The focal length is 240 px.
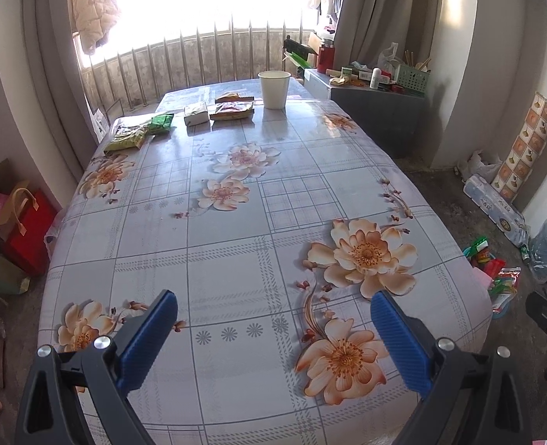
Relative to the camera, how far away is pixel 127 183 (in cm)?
35.4

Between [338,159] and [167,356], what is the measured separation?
1.226 feet

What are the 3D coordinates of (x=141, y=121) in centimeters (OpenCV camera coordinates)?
(-32.0, -24.8, 48.4)

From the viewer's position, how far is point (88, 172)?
38.6 centimetres

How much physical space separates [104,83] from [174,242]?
2.39 metres

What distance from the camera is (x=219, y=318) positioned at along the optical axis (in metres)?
0.22

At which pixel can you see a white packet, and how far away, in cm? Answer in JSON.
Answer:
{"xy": [195, 113], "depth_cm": 46.6}

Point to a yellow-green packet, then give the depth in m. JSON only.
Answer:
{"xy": [125, 141], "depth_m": 0.421}

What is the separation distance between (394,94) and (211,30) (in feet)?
5.37

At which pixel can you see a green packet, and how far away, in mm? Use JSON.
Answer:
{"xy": [162, 123], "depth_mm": 458}

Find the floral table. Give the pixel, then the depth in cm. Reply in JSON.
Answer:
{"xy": [232, 262], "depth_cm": 25.9}

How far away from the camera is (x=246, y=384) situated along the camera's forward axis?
17.5 cm

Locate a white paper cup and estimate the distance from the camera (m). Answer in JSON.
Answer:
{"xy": [274, 89], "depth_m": 0.484}

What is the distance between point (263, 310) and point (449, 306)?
216mm

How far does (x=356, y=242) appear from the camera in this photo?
0.904 ft

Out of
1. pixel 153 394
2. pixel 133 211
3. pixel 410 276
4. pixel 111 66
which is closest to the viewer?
pixel 153 394

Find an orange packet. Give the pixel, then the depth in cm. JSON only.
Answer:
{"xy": [232, 109], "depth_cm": 48.6}

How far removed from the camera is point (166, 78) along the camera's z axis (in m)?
1.75

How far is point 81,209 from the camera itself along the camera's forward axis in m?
0.32

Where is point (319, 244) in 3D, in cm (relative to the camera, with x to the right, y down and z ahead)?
(5.3, 2.5, 27.5)

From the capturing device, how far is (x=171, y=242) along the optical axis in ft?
0.91

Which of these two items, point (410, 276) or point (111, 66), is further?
point (111, 66)

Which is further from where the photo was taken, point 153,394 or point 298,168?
point 298,168
